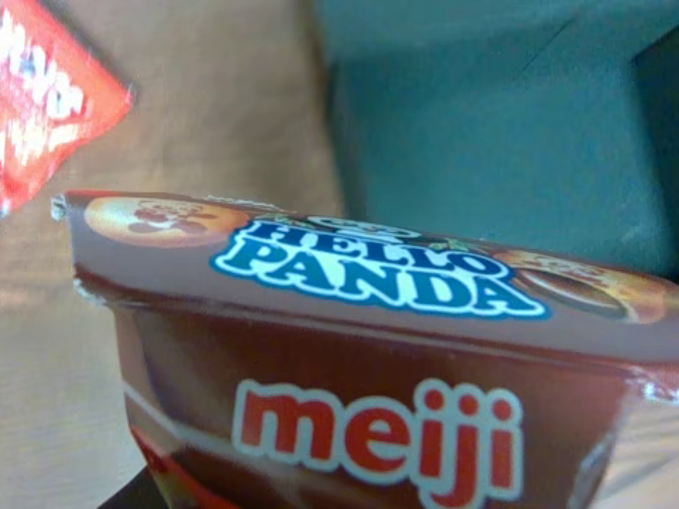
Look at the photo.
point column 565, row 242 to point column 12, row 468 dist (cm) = 37.9
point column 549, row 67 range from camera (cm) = 28.6
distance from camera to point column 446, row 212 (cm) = 29.8
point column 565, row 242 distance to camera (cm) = 30.2
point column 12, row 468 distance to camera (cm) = 27.2
